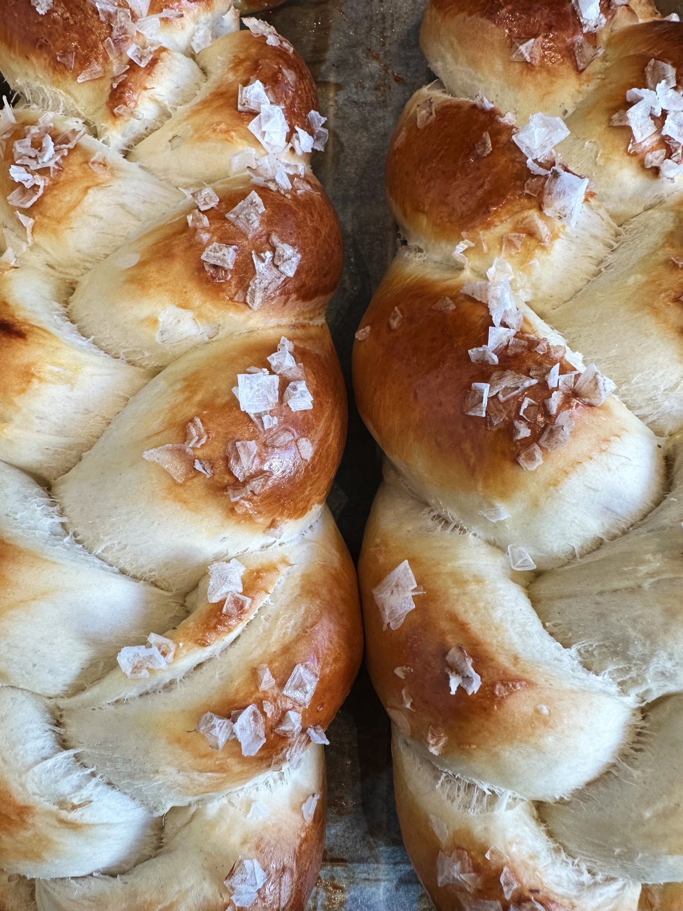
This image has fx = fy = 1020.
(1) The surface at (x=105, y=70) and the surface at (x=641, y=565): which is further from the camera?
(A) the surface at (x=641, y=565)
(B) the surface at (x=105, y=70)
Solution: (B)
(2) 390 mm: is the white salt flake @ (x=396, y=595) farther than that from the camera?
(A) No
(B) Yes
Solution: (A)
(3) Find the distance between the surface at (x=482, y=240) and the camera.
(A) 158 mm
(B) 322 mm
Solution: (A)
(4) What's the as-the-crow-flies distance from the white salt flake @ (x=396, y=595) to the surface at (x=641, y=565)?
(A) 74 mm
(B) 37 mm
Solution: (B)
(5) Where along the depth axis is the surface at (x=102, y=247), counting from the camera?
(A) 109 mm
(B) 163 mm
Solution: (B)
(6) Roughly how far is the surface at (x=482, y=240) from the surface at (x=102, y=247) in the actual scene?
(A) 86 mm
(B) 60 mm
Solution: (B)
